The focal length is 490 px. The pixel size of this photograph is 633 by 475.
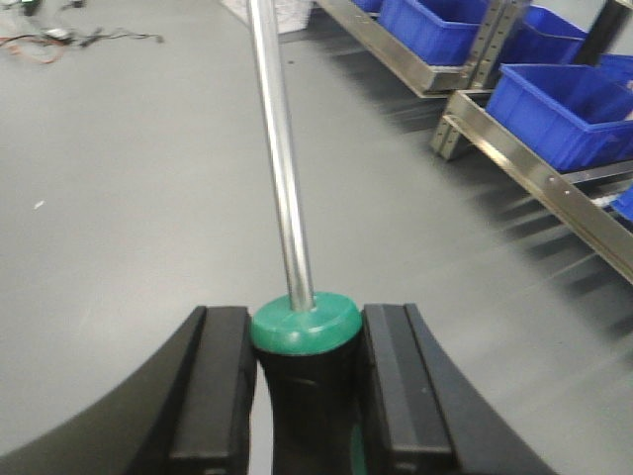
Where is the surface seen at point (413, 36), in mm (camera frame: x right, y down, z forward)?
(407, -665, 1832)

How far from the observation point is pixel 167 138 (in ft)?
5.92

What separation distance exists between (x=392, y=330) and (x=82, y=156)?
175.5 cm

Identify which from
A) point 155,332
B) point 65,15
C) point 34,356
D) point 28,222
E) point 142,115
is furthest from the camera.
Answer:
point 65,15

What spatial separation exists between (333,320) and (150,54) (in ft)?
7.55

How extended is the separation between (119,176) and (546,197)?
1.36 meters

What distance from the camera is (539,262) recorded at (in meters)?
1.69

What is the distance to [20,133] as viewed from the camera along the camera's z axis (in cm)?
169.1

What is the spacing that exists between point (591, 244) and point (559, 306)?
11.20 inches

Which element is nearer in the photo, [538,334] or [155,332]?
[155,332]

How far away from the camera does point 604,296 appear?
1.49 metres

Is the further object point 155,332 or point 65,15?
point 65,15

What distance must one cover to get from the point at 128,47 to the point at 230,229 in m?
1.16

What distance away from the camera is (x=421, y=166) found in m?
1.95

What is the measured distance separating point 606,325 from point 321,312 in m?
1.64

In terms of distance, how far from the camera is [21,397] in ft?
3.47

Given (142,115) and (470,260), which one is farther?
(142,115)

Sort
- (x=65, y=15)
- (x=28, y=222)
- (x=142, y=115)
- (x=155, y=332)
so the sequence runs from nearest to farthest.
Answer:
1. (x=155, y=332)
2. (x=28, y=222)
3. (x=142, y=115)
4. (x=65, y=15)

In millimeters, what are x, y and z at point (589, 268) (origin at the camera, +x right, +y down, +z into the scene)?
(906, 173, 1564)

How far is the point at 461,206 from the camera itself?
1821mm

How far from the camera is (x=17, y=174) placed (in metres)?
1.55

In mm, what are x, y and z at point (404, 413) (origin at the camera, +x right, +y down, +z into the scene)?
(16, 31, 77)

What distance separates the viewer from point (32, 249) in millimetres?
1361
